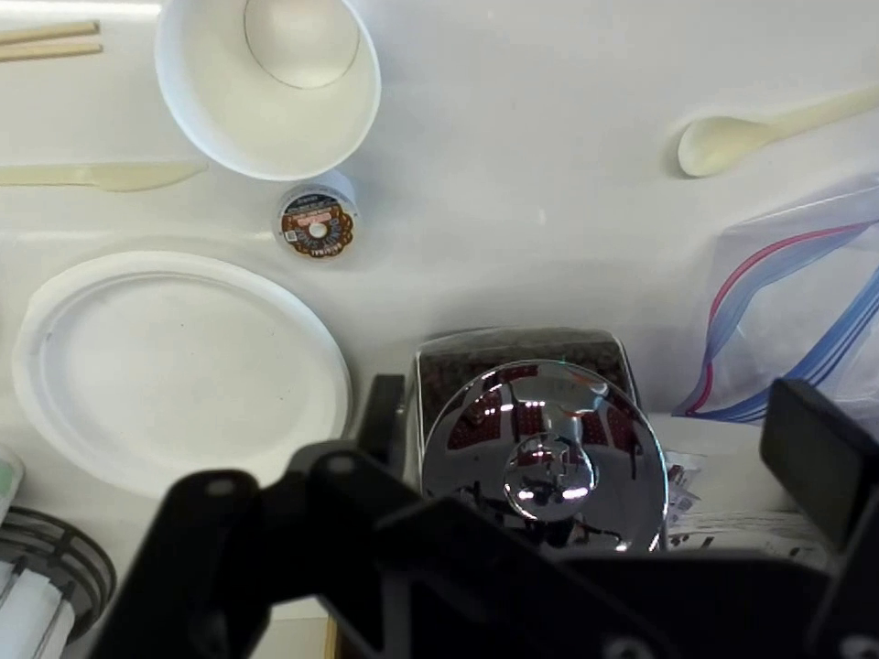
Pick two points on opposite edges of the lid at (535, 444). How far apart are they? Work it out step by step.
Actual size ≈ 13.9 cm
Opposite edges: (447, 405), (666, 503)
Size in pixels = sqrt((666 - 447)^2 + (503 - 405)^2) = 240 px
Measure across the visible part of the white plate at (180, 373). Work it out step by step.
Actual size ≈ 22.0 cm
Opposite edges: (16, 387), (339, 353)
Size in pixels = sqrt((339 - 16)^2 + (387 - 353)^2) = 325 px
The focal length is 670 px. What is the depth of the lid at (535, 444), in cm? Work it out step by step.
Distance = focal length * actual size / size in pixels = 670 * 13.9 / 240 = 38.8 cm
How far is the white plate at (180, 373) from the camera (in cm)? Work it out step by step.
Distance = focal length * actual size / size in pixels = 670 * 22.0 / 325 = 45.4 cm
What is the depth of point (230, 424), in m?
0.506
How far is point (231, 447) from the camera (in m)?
0.517
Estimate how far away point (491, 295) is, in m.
0.463
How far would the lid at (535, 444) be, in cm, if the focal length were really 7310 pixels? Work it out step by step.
Distance = focal length * actual size / size in pixels = 7310 * 13.9 / 240 = 423.4 cm
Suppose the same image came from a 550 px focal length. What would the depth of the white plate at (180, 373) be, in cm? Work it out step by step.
Distance = focal length * actual size / size in pixels = 550 * 22.0 / 325 = 37.2 cm
